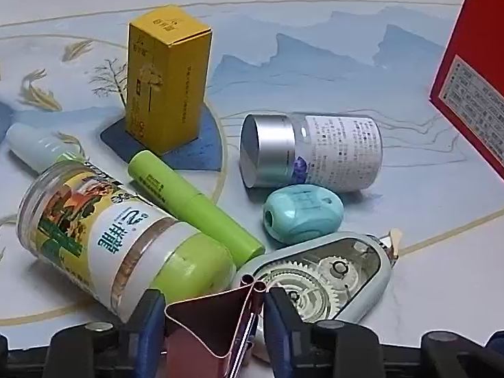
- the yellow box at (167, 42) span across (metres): 0.042
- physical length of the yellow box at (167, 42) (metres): 0.081
